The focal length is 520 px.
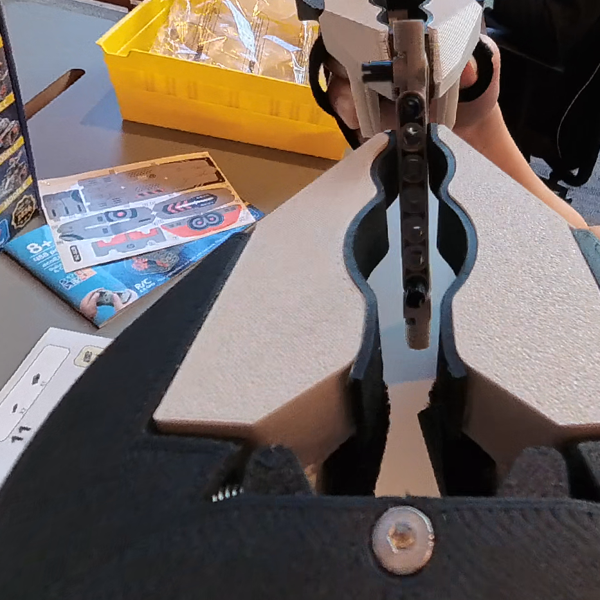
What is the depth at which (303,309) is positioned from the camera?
84 millimetres

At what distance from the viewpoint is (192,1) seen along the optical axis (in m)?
0.627

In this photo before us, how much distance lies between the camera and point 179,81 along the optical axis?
1.905 ft

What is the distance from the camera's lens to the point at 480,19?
0.559ft

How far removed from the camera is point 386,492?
16.02 inches

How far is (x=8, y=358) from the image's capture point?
0.456 m

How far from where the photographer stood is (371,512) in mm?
58

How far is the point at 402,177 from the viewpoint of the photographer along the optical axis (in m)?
0.123
